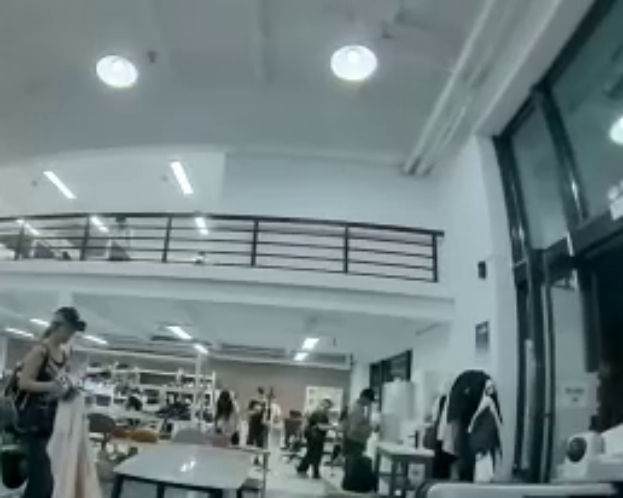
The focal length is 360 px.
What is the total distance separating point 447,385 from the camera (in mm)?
4099

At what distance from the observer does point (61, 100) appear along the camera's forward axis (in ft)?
17.239

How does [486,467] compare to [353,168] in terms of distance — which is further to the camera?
[353,168]

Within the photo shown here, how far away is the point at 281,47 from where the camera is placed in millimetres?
5069

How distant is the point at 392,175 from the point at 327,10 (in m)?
2.424

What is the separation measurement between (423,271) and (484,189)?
1.376 metres

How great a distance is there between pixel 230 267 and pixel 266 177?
64.82 inches

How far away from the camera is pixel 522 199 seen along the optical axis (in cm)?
418.1

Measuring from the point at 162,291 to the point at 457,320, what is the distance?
375.2cm

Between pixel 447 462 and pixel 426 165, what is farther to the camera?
pixel 426 165

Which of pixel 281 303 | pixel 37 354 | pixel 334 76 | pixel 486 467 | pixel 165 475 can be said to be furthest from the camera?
pixel 334 76

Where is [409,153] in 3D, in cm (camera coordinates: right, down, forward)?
(145.5, -142.4, 562.0)

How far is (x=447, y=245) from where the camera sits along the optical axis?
5.034 meters

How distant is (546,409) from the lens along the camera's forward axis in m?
2.349

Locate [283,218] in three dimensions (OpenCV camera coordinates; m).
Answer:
(-0.373, -0.421, 5.123)

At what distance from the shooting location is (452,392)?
3529 mm

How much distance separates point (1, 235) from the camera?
4.727 metres

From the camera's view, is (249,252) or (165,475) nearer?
(165,475)

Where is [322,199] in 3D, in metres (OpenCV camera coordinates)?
(0.161, -0.712, 5.419)

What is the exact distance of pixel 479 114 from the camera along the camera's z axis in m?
4.425

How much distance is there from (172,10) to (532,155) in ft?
15.296

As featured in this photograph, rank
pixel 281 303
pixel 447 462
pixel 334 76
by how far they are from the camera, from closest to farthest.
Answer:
pixel 447 462, pixel 281 303, pixel 334 76

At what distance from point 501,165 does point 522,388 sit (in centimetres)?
255.1
